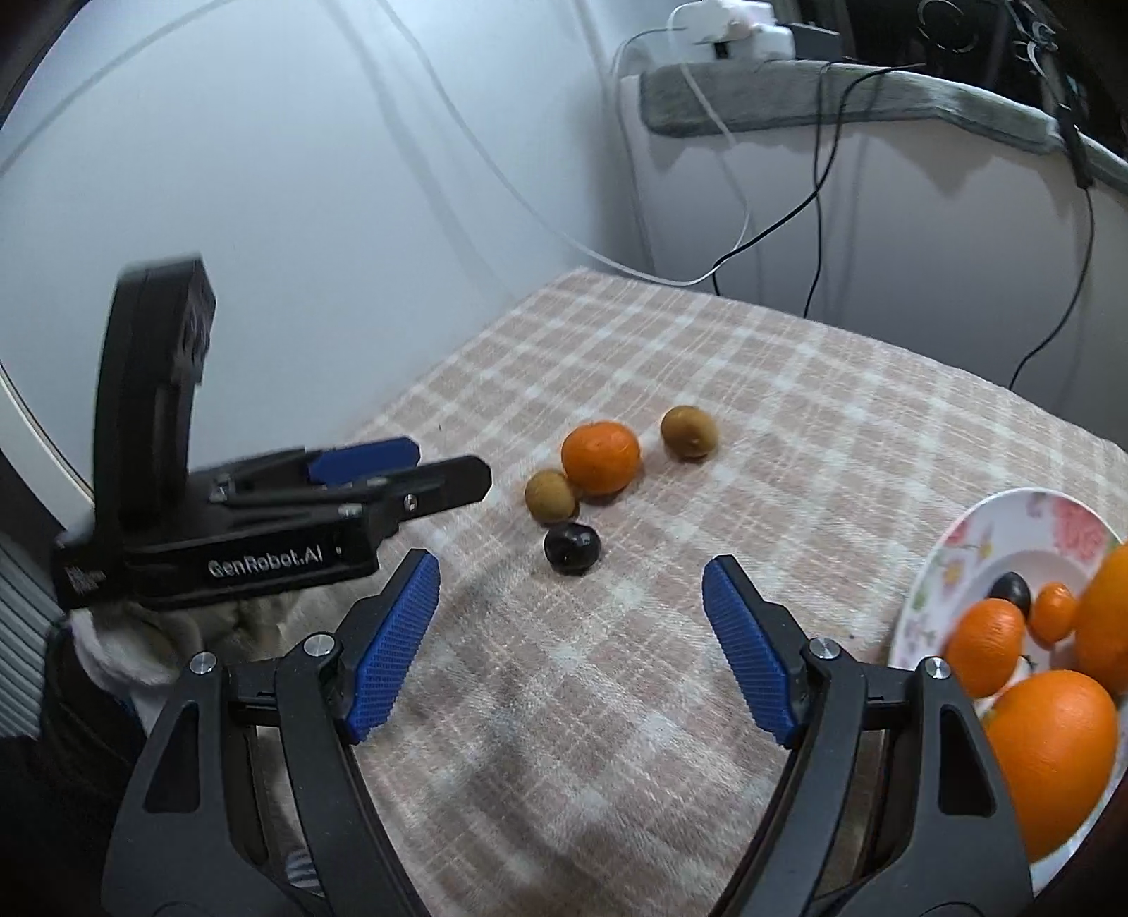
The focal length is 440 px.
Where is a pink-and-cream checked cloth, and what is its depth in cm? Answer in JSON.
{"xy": [634, 705], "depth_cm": 14.3}
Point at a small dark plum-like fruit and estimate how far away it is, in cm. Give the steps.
Position in the image: (571, 549)
Opposite edges: (543, 547), (601, 547)
Size in pixels = 601 − 543 = 58 px
Physical size ≈ 2.6 cm
Depth = focal length × physical size ÷ size in pixels = 440 × 2.6 ÷ 58 = 19.7 cm
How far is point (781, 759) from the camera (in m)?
0.111
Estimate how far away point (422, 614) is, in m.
0.101
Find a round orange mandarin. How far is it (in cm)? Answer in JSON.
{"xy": [601, 456], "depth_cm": 20.6}
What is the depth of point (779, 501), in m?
0.189
